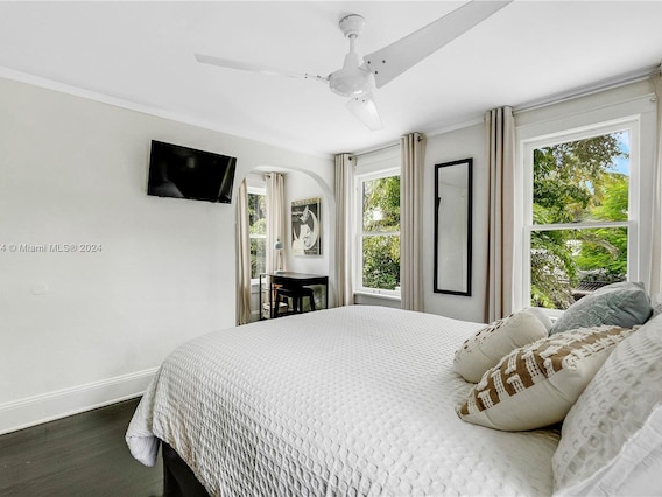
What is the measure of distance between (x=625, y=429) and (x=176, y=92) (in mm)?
3052

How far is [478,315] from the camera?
321 centimetres

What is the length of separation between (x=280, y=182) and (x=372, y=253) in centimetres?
228

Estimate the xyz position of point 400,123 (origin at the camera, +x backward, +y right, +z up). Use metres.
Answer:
(-3.32, 0.67, 1.21)

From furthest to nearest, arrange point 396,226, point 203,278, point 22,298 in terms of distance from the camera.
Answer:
point 396,226, point 203,278, point 22,298

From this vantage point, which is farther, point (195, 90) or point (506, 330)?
point (195, 90)

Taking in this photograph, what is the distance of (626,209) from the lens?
8.36 ft

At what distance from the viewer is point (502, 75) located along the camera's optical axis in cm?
240

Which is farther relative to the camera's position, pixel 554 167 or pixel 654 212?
pixel 554 167

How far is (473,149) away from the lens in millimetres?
3247

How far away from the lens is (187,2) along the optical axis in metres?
1.65

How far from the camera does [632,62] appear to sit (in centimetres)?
224

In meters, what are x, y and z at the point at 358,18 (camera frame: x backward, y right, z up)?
(-1.73, 0.14, 1.16)

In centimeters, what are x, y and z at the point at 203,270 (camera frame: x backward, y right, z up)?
(-323, -122, -20)

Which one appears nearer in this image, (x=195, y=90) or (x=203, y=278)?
(x=195, y=90)

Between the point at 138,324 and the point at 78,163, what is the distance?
4.38 ft

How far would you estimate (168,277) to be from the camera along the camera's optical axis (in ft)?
9.84

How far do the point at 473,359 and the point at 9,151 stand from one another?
303 cm

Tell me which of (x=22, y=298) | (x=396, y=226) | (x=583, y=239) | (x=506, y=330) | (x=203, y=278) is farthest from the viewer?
(x=396, y=226)

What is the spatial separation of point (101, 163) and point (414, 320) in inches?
103

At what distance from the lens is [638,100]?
2.41m

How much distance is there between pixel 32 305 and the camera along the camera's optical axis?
2.33 m

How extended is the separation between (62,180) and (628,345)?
10.5 ft
